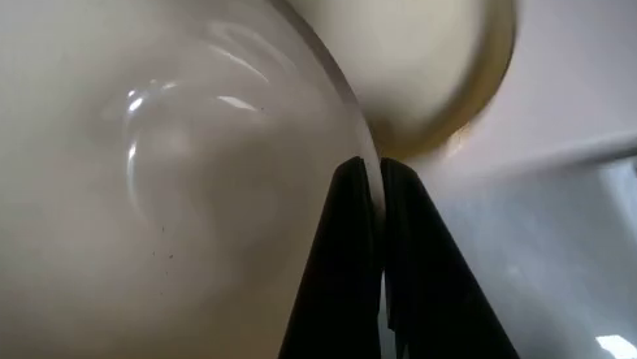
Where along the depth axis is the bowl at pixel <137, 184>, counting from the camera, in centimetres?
19.7 cm

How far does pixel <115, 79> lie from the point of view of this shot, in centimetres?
18.5 cm

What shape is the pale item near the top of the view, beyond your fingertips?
Round, with a curved edge

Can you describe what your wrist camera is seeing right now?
A large, glossy off-white bowl fills the left side of the view, with a few dark specks on its surface, and your two black fingers are on either side of its rim. Beyond it, at the top, is another pale item with a yellowish-brown edge, and a blurry grey surface is at the lower right.

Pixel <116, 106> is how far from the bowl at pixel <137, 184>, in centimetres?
3.5 cm

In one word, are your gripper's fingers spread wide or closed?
Closed

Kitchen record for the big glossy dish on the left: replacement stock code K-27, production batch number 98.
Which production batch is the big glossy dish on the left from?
Batch number 98

